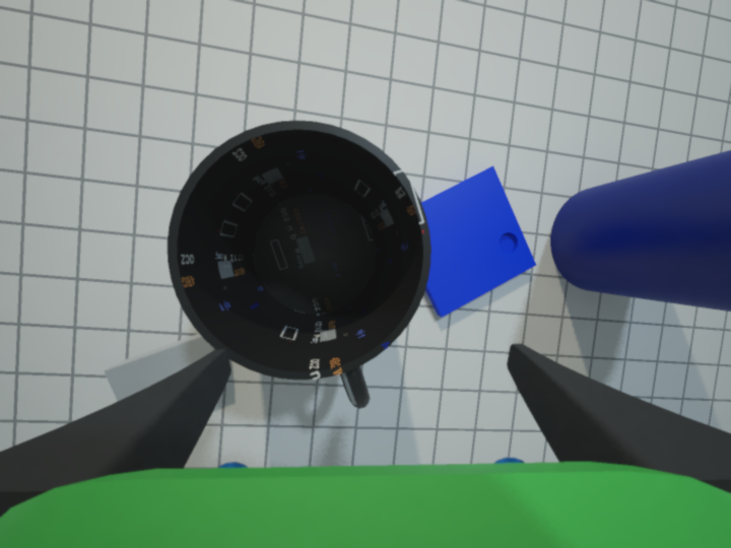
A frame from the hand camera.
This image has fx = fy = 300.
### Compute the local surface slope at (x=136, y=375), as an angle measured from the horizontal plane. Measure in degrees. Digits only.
0

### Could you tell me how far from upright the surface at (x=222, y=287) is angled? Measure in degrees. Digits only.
0

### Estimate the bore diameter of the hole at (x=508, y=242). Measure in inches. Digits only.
0.6

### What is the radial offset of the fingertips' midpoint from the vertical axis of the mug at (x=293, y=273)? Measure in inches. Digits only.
1.5

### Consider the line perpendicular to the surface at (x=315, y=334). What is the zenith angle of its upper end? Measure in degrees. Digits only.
90

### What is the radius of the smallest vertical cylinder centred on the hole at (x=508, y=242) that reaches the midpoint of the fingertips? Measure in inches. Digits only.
5.4

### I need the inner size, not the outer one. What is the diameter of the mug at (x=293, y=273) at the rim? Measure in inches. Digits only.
3.6

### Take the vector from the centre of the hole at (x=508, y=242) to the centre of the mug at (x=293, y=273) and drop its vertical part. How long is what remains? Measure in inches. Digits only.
5.9

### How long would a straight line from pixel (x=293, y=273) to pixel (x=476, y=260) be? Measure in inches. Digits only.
5.6

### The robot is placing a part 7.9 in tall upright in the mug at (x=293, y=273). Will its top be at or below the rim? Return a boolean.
false

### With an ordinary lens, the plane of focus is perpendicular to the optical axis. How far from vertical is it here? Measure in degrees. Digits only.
82

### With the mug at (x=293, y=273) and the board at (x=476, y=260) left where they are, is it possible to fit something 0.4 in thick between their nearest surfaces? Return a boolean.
true

